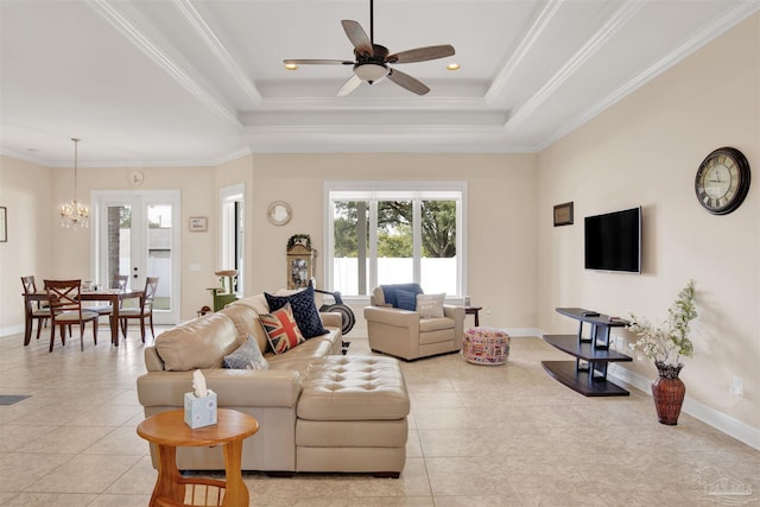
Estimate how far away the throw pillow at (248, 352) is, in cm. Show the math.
Opposite edges: (222, 363), (268, 363)
True span ≈ 28.9 cm
Span in the image = 268 - 222 = 46 px
Focal length ≈ 440 px
Depth = focal length · true span / span in the image = 440 · 28.9 / 46 = 276.4 cm
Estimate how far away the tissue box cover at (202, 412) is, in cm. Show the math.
Opposite edges: (193, 392), (193, 429)
True span ≈ 16.5 cm
Span in the image = 429 - 392 = 37 px
Depth = focal length · true span / span in the image = 440 · 16.5 / 37 = 196.2 cm
